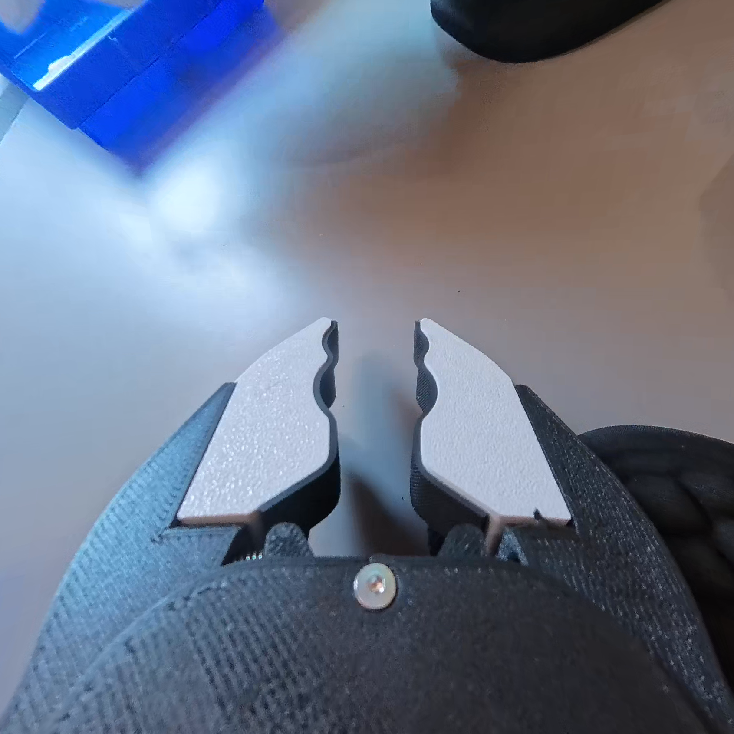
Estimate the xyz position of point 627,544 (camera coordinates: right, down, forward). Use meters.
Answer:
(0.044, 0.029, 0.059)

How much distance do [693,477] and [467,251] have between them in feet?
0.386

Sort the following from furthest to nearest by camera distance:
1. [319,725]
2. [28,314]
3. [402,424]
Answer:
[28,314], [402,424], [319,725]

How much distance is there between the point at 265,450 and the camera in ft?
0.252

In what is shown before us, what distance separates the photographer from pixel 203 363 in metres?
0.182

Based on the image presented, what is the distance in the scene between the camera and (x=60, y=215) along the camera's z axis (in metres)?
0.257

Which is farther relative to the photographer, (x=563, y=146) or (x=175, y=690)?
(x=563, y=146)

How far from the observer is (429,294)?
161 millimetres

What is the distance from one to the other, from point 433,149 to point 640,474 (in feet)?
0.599

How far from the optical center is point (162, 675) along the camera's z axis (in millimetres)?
45

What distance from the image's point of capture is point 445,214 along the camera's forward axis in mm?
173

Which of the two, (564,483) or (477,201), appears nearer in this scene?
(564,483)

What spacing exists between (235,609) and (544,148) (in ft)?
0.717

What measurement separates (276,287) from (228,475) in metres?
0.133

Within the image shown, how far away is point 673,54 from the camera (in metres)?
0.168

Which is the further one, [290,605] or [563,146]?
[563,146]

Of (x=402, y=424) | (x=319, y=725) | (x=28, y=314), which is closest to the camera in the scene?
(x=319, y=725)

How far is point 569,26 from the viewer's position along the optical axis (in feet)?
0.578

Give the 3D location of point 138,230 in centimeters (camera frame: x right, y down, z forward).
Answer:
(-14.9, -9.1, 22.9)

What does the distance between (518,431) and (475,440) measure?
0.011 meters

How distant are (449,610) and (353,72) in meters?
0.297

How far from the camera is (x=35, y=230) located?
25.8cm

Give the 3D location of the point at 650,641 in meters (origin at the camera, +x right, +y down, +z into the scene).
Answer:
(0.039, 0.037, 0.049)
